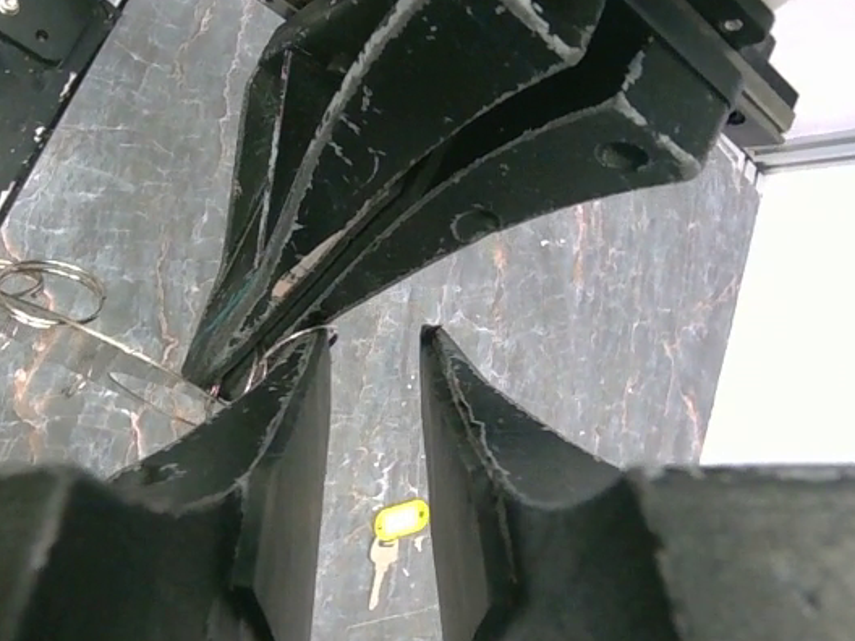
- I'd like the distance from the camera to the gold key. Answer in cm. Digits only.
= 50.2
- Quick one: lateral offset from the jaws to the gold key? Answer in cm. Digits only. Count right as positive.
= +0.2
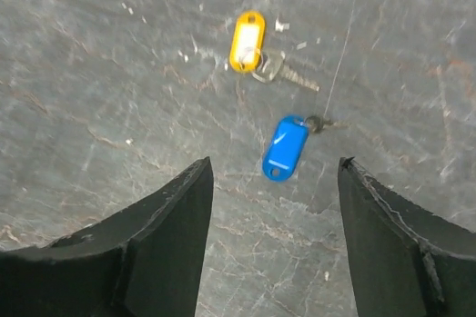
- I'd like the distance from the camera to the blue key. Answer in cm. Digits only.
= 27.7
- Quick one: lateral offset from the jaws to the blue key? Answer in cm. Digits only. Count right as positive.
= +0.6
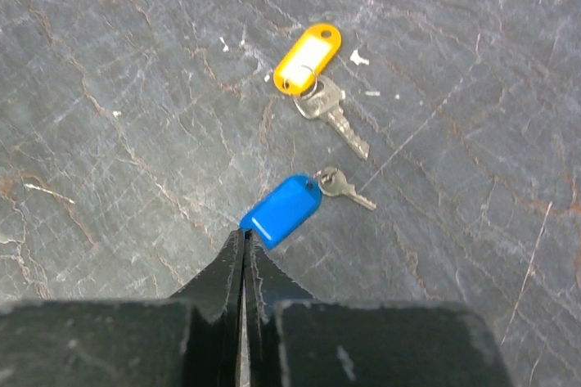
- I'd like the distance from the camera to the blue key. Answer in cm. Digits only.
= 18.1
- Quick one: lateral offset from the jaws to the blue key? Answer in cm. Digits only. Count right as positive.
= +2.3
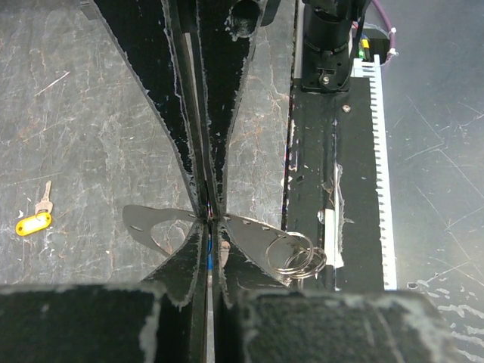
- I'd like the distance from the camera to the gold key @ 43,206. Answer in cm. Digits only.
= 44.5
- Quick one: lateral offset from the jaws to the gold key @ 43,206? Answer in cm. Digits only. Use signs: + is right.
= -23.1
